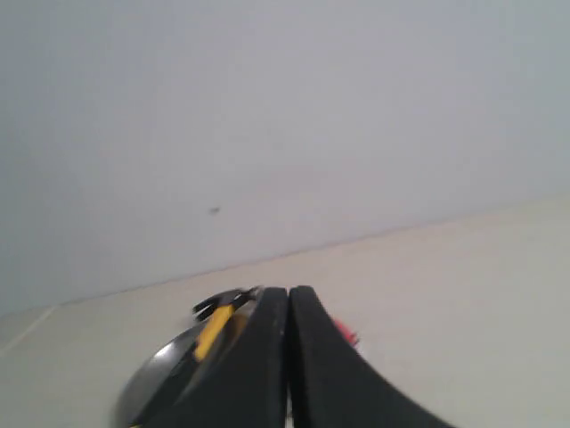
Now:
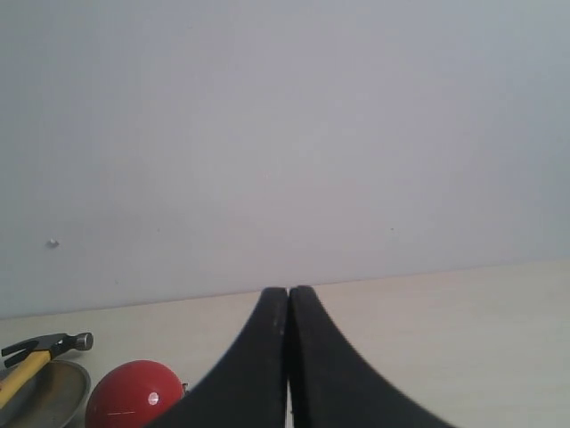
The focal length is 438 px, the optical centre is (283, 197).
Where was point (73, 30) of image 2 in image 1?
[190, 16]
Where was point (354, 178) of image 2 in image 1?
[499, 103]
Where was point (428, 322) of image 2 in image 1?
out of view
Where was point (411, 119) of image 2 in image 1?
[566, 20]
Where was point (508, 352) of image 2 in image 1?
out of view
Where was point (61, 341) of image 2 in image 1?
[237, 297]
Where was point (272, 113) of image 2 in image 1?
[395, 51]
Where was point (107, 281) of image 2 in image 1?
[262, 240]
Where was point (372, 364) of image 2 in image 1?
[547, 305]
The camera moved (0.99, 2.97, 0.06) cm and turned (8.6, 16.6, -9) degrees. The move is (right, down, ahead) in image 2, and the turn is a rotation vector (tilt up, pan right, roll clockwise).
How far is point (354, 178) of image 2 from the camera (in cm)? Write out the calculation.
In image 1: (499, 103)
Lens distortion: small
Corrected for the turn = (499, 103) rotated by (-8.6, -16.6, 9) degrees = (361, 197)
Parallax in y = 197 - 178 = 19 px
Pixels from centre = 197 - 197 = 0 px
Depth = (focal length * move down - pixels from centre * move ahead) / parallax = (438 * 2.97 - 0 * 0.06) / 19 = (1300.86 - 0) / 19 = 1300.86 / 19 = 68.5 cm
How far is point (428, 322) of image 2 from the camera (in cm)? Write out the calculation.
In image 1: out of view, so can't triangulate
Estimated depth ≈ 57.8 cm
